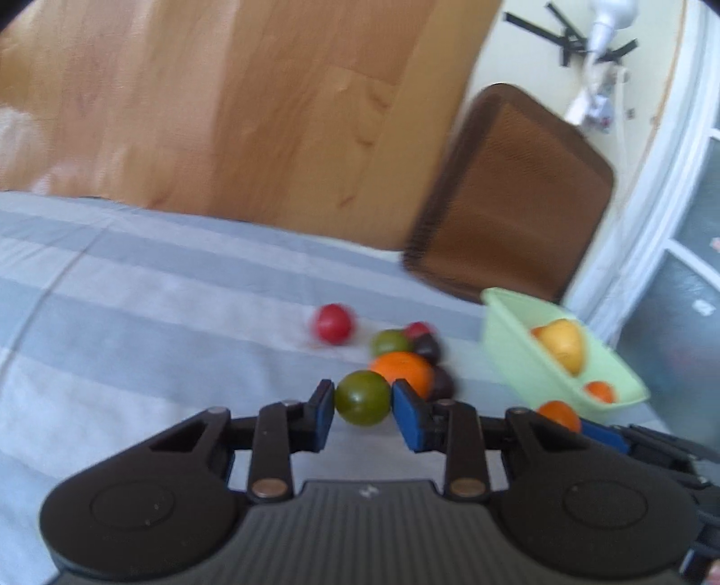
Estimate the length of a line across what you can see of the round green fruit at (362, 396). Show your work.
Actual size ≈ 2.5 cm
Opposite edges: (362, 370), (362, 425)
Apparent size = 425 - 370 = 55 px
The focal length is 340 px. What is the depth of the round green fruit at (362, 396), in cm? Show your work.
Distance = focal length × actual size / apparent size = 340 × 2.5 / 55 = 15.5 cm
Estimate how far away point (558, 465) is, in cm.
6.0
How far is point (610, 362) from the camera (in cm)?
31.5
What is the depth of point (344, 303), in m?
0.30
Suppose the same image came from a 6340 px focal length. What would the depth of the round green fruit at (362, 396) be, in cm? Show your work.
Distance = focal length × actual size / apparent size = 6340 × 2.5 / 55 = 288.2 cm
